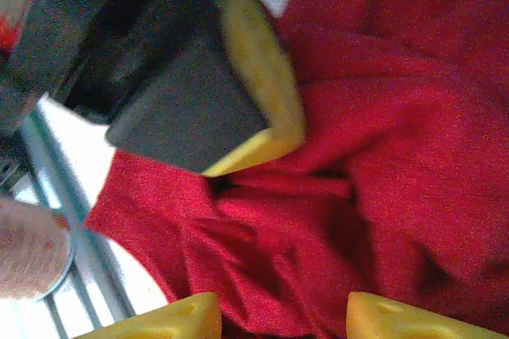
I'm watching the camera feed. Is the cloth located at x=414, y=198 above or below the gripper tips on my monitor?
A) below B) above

B)

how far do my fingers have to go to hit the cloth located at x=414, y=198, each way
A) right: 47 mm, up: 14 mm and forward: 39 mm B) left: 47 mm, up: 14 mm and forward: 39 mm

A)

